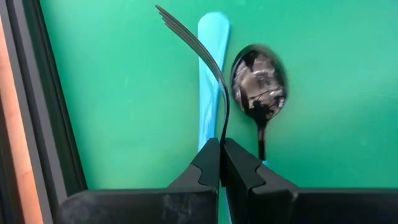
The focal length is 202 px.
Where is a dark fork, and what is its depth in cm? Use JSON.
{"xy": [205, 53], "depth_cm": 13.1}
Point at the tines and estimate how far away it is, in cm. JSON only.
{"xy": [171, 18], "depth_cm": 14.4}
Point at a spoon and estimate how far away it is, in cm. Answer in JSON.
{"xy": [258, 81], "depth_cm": 12.0}
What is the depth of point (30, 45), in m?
0.136
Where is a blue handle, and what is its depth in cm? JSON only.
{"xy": [211, 74], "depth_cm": 13.1}
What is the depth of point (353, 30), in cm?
13.1
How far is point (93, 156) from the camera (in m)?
0.137
